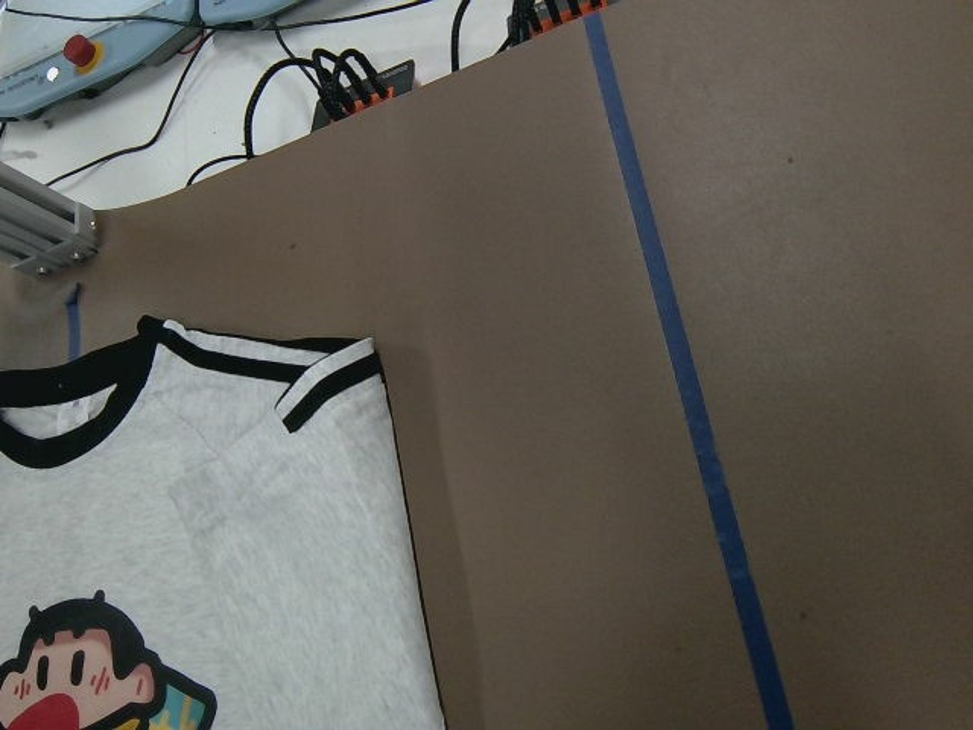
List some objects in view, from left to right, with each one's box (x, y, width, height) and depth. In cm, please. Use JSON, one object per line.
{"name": "gray t-shirt", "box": [0, 318, 442, 412], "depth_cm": 40.4}
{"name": "red emergency stop button", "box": [64, 35, 33, 33], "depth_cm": 68.7}

